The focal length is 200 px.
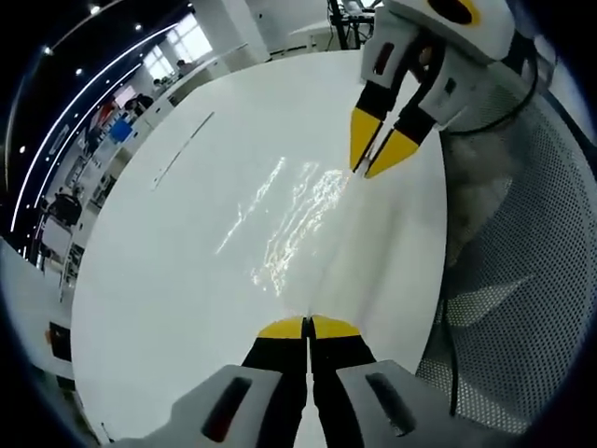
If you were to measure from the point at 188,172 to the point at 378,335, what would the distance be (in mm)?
443

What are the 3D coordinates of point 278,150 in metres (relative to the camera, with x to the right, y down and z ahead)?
(-0.042, -0.127, 0.305)

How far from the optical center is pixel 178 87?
1571 mm

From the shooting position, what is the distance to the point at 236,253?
0.239 metres

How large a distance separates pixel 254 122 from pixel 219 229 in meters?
0.252

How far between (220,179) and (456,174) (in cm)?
36.8

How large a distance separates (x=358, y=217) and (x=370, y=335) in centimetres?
12.5

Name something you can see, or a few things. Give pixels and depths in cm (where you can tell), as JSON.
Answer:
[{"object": "grey mesh office chair", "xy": [527, 271]}, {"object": "white table", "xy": [187, 252], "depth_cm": 26.7}, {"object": "clear plastic zip bag", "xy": [294, 219]}]

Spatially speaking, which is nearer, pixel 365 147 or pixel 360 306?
pixel 365 147

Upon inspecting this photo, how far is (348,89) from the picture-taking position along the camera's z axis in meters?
0.351

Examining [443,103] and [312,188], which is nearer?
[443,103]

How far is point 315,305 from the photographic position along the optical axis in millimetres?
184

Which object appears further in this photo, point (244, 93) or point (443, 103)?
point (244, 93)

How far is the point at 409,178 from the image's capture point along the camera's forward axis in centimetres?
21.6

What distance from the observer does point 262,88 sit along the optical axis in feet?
1.529

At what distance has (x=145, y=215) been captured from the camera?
363 millimetres

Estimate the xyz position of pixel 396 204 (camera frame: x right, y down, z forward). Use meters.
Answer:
(0.106, -0.026, 0.207)

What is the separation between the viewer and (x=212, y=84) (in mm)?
739
